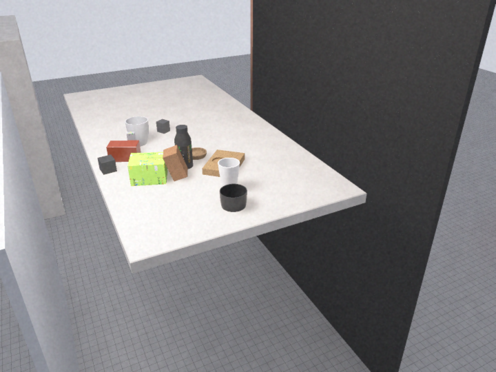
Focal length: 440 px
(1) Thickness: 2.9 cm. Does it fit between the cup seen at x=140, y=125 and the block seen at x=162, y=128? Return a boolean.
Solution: true
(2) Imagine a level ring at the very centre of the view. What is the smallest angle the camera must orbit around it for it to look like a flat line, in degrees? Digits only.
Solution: 31
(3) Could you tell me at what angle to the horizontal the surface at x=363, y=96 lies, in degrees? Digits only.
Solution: 90
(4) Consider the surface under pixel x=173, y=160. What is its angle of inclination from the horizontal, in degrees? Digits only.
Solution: 90
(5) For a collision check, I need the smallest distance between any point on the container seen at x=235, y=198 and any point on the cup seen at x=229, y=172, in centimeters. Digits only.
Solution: 2.3
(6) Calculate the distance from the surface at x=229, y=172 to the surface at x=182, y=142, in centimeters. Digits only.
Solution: 17.6
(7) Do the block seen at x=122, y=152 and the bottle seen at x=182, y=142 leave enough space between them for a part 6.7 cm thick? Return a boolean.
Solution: true
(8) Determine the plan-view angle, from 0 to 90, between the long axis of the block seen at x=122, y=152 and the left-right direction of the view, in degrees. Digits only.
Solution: 1
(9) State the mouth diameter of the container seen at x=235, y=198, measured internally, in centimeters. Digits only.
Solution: 6.0
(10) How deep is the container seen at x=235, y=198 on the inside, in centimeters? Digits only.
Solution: 3.6
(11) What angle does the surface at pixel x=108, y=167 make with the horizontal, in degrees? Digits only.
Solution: 90
